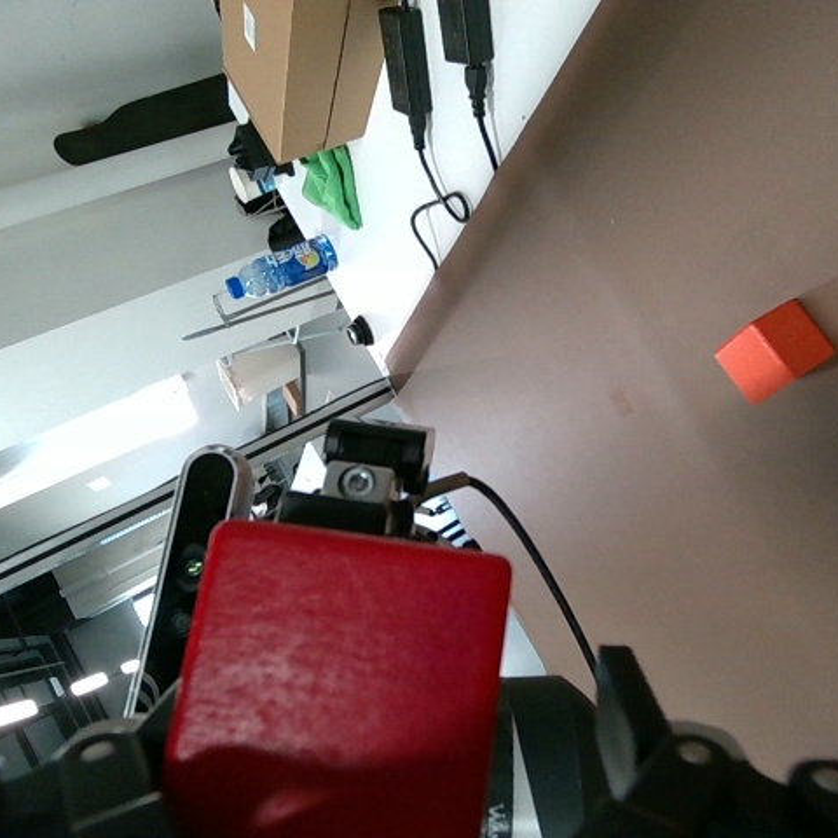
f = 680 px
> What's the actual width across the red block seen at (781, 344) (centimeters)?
Looks like 6.6 cm.
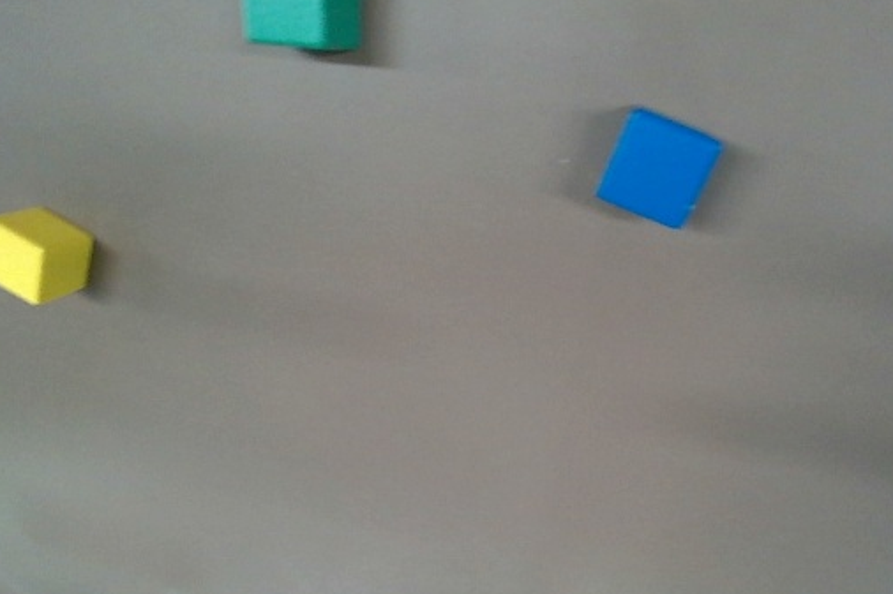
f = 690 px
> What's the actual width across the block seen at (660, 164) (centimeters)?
Looks like 5.1 cm.
